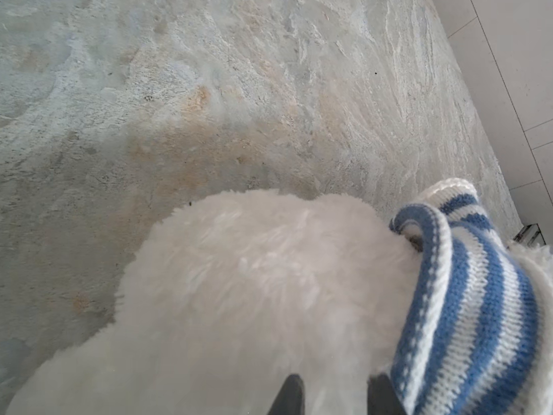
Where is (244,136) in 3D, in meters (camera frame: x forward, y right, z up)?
(0.321, -0.027, 0.061)

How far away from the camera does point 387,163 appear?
1.379 ft

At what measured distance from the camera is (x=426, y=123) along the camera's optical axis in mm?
494

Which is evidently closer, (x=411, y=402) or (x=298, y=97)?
(x=411, y=402)

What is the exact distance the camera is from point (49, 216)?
237mm

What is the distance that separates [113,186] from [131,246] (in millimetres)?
41

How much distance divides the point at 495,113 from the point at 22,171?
74.5 cm

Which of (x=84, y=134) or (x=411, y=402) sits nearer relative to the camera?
(x=411, y=402)

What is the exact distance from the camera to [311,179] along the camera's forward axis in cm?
34.9

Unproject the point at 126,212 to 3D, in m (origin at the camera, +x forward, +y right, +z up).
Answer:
(0.258, -0.100, -0.002)

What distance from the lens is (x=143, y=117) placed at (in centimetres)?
28.0

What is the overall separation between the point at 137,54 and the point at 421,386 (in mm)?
295

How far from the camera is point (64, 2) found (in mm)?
272

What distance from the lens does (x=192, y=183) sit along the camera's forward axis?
0.287m

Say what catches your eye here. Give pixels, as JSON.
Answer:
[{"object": "teddy bear", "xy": [234, 293]}]

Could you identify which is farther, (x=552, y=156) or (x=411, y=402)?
(x=552, y=156)

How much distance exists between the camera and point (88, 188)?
25.1 centimetres

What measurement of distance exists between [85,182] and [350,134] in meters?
0.267
